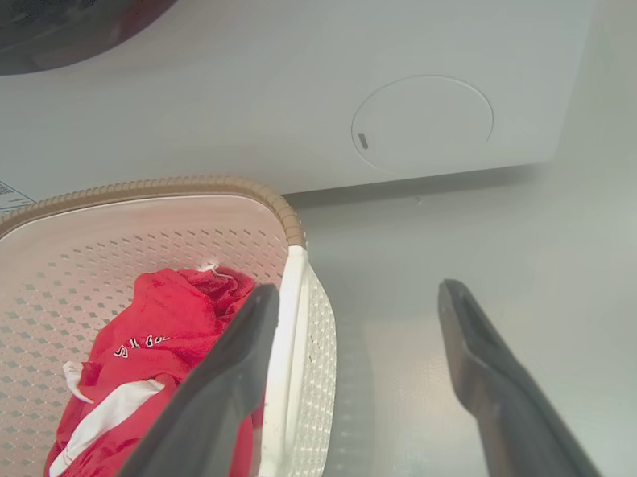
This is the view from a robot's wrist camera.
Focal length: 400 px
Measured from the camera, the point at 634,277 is 258 millimeters away.
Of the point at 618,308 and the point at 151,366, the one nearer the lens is the point at 618,308.
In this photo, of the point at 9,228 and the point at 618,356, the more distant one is the point at 9,228.
